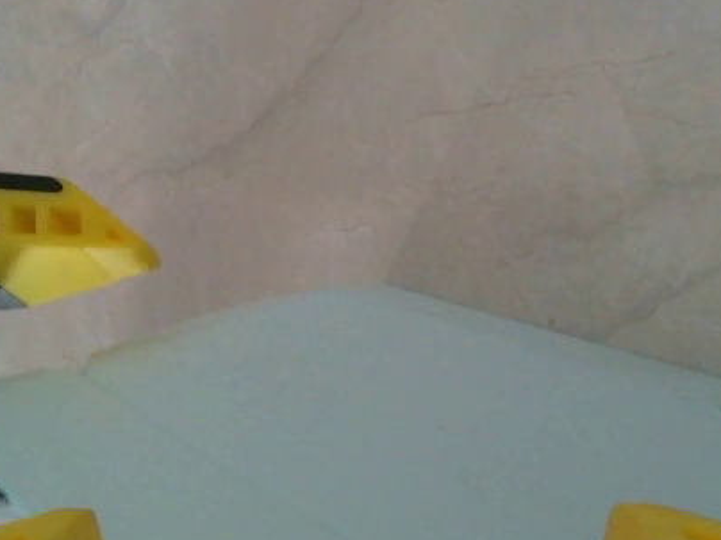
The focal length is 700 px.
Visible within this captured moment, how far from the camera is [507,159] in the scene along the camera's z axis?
10.28 inches

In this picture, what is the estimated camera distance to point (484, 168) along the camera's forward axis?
0.879ft

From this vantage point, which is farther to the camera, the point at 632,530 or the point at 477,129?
the point at 477,129

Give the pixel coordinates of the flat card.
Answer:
(384, 437)

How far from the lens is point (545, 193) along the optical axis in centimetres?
25.2

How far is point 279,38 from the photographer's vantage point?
337 millimetres

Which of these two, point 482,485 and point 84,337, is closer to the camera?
point 482,485

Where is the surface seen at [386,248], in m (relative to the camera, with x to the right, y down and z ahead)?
(0.011, -0.009, 0.302)

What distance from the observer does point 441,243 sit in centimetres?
28.3

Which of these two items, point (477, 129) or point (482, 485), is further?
point (477, 129)

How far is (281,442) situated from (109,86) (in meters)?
0.35

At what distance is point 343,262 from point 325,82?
0.08m

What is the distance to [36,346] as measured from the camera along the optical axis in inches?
21.39

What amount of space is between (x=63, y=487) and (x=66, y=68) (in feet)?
1.33

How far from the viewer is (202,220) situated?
38.8 cm

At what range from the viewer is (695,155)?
0.22 m

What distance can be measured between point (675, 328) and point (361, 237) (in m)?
0.14

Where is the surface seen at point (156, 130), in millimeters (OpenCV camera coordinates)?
(-121, -83, 413)
